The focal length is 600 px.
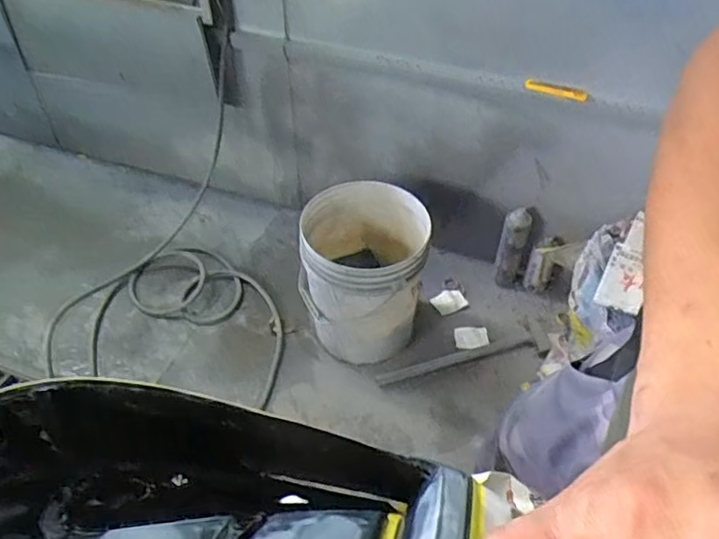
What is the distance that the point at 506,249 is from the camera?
5.253 feet

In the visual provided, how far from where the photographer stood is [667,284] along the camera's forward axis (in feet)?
0.962

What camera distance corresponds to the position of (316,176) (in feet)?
5.405

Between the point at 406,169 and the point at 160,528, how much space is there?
4.403ft

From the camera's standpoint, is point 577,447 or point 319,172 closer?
point 577,447

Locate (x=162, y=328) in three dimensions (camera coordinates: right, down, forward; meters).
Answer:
(-0.485, 0.145, 1.477)

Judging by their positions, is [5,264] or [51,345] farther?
[5,264]

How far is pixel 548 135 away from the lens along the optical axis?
4.687 ft

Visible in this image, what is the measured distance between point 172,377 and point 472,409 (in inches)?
28.01

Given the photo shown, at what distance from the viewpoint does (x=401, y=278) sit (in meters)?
1.269

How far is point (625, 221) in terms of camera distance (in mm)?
1320

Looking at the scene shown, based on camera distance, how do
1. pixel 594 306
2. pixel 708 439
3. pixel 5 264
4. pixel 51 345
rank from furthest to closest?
pixel 5 264 → pixel 51 345 → pixel 594 306 → pixel 708 439

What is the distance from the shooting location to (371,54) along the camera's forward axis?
135.2cm

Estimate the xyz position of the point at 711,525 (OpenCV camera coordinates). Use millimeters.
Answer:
(105, 77, 180)

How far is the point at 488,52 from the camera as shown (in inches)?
53.90

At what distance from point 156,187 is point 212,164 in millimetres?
209

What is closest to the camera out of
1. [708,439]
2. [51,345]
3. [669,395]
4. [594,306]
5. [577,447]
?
[708,439]

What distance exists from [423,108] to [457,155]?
0.499 feet

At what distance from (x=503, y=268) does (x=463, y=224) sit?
163mm

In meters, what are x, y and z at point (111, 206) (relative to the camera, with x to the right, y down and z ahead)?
(-0.707, -0.181, 1.710)

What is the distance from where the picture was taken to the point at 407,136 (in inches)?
60.15

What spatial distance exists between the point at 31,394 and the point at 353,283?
0.869 m

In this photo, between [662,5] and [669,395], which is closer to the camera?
[669,395]
